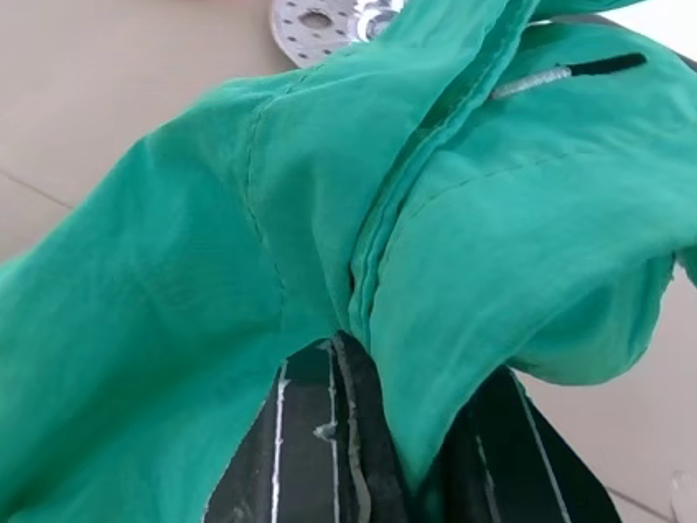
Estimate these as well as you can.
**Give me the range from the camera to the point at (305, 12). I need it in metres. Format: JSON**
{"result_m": 0.549}

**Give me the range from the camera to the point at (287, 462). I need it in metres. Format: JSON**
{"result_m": 0.062}

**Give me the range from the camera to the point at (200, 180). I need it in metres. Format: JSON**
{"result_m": 0.119}

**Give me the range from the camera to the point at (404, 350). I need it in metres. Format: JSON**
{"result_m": 0.070}

